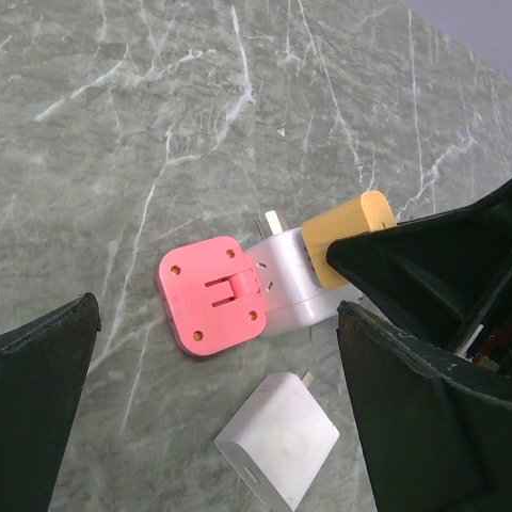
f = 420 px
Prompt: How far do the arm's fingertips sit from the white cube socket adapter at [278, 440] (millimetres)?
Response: It measures 121 mm.

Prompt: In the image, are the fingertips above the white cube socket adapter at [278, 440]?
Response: Yes.

